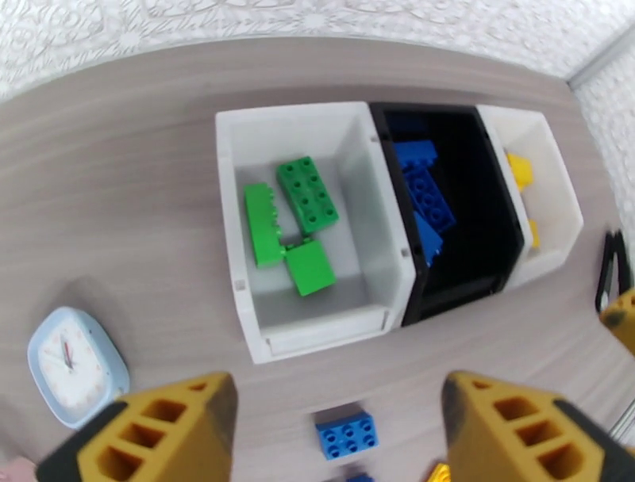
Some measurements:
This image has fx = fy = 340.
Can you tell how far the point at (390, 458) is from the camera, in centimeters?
Somewhere near 25.5 centimeters.
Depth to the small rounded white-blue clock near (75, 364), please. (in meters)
About 0.183 meters from the camera.
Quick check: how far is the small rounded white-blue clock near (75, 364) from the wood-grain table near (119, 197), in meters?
Best guess: 0.158 meters.
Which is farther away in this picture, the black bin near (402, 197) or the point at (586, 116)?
Looks like the point at (586, 116).
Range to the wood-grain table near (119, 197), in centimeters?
25.9 centimeters or so.
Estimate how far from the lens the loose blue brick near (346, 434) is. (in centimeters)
I'd estimate 23.7 centimeters.
